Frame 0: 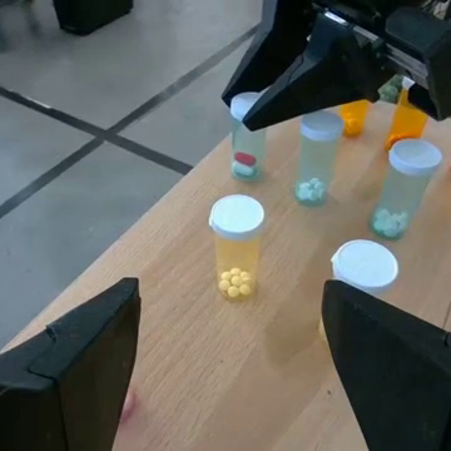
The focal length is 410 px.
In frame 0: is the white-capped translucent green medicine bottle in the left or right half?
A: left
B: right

B

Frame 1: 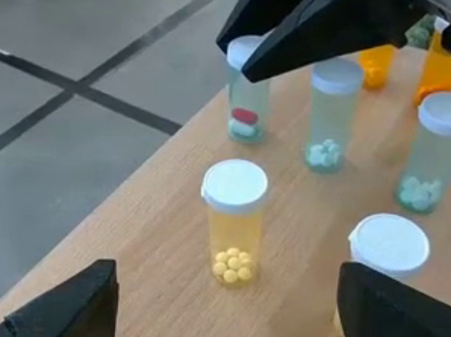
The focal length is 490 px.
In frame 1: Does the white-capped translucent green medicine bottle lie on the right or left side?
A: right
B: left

A

